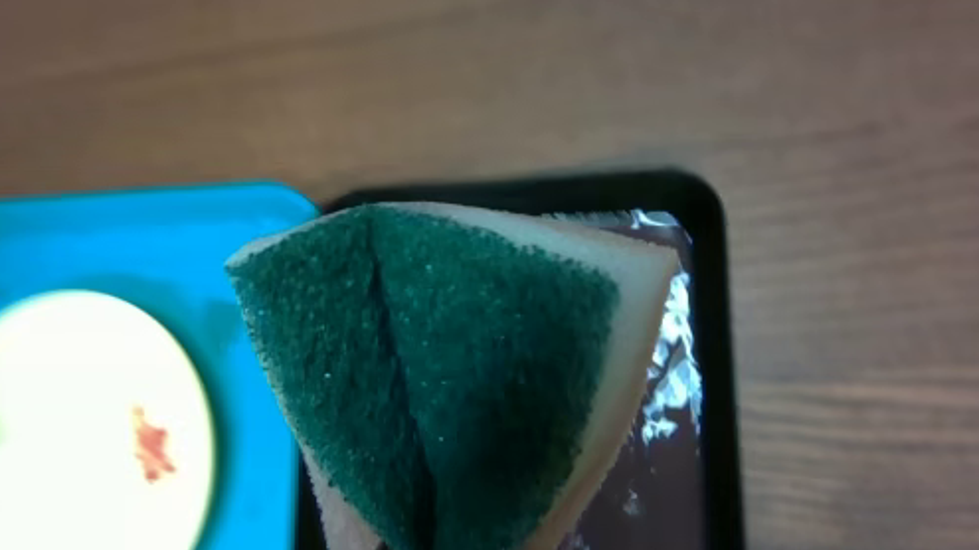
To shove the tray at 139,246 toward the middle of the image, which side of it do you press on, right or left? left
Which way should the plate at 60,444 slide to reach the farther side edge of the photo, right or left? right
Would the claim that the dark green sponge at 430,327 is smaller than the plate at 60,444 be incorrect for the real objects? no
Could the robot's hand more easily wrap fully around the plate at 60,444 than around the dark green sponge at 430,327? no
